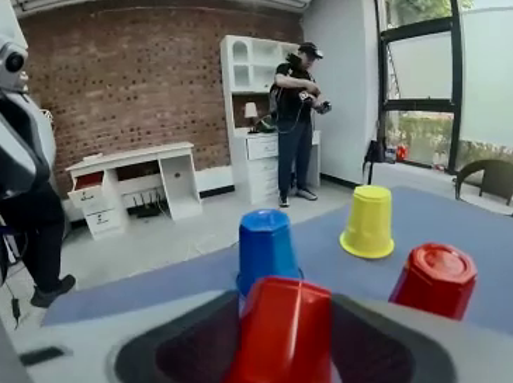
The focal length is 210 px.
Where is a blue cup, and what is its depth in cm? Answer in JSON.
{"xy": [266, 246], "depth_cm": 18.2}
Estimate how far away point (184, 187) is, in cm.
229.7
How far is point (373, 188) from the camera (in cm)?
26.9
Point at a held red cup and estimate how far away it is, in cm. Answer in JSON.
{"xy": [278, 368], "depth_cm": 8.1}
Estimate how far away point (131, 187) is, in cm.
209.2
